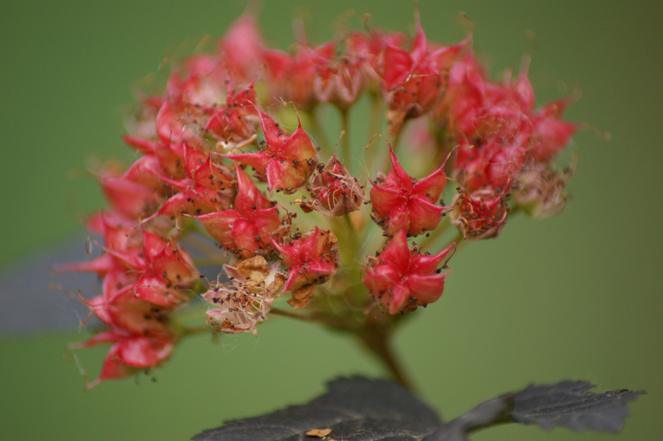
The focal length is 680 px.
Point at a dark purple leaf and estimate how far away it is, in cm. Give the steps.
Location: (573, 406)
Endpoints: (514, 405), (644, 392)
Apparent span = sqrt((644 - 514)**2 + (405 - 392)**2) = 131 px
Real span ~ 1.1 cm
Depth = focal length * real span / apparent span = 680 * 1.1 / 131 = 5.7 cm
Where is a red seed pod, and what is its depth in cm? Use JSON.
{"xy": [281, 157], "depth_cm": 6.5}
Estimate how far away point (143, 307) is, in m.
0.069
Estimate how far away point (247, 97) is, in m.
0.070
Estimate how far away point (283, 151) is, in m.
0.065
